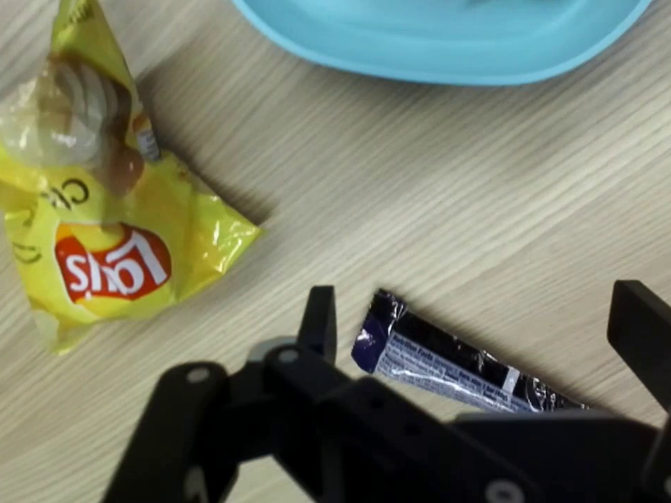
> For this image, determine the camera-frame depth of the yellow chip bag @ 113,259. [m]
Approximately 0.222 m.
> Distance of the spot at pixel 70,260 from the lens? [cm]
Approximately 22.9 cm.
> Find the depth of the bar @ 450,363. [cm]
Approximately 26.7 cm.
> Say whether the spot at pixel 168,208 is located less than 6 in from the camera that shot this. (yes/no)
No.
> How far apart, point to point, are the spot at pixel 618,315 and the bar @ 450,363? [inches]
Approximately 5.1 in.
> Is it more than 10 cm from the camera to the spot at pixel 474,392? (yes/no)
Yes.
